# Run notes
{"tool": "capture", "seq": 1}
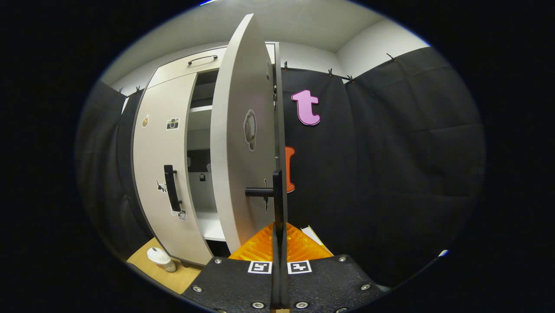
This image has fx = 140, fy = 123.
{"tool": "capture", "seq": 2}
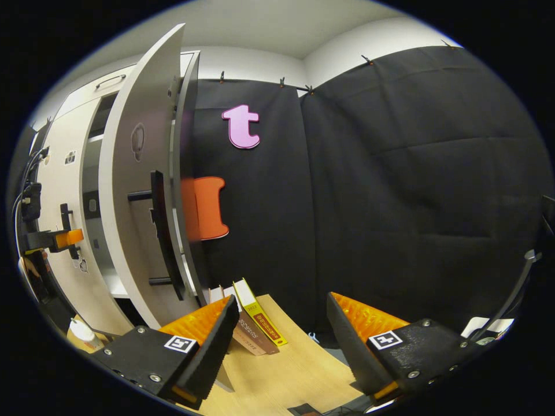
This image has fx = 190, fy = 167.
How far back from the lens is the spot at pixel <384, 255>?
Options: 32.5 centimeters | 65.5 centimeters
65.5 centimeters
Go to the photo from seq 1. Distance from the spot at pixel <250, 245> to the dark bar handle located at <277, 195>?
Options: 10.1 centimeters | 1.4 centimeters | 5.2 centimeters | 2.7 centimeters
5.2 centimeters
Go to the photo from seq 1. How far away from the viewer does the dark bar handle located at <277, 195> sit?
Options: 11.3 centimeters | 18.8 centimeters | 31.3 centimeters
11.3 centimeters
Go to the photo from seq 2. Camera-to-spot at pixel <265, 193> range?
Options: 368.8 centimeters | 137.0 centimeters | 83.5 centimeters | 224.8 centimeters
83.5 centimeters
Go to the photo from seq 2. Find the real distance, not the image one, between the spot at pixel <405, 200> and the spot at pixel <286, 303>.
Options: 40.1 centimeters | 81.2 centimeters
81.2 centimeters
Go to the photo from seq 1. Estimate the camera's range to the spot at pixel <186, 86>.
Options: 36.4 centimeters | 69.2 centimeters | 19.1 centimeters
19.1 centimeters
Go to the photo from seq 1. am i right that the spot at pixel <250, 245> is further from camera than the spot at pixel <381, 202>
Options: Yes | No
No
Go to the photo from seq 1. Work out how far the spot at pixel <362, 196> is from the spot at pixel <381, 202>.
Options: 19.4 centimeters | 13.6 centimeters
13.6 centimeters
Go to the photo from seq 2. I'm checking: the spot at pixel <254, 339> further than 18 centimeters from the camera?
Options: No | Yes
Yes
